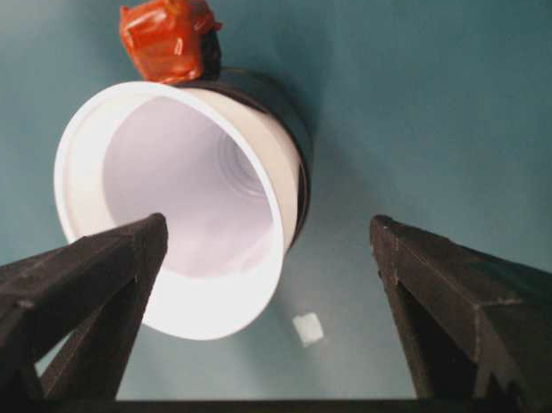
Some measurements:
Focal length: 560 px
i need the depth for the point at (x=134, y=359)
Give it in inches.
11.4 inches.
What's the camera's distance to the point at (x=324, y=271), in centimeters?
26.4 centimeters.
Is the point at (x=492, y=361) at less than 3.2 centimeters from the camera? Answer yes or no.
No.
